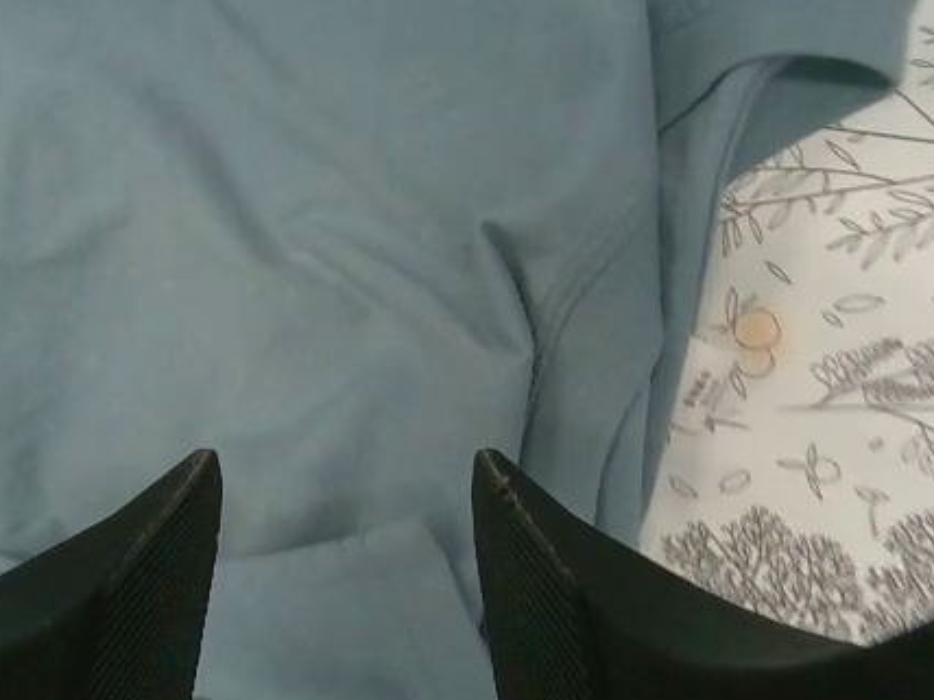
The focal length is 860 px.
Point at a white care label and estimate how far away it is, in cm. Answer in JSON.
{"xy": [708, 365], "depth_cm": 20.9}
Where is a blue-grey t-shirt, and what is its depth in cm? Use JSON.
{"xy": [92, 153], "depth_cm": 27.7}
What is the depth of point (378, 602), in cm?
23.0
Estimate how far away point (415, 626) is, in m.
0.227
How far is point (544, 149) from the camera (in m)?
0.218
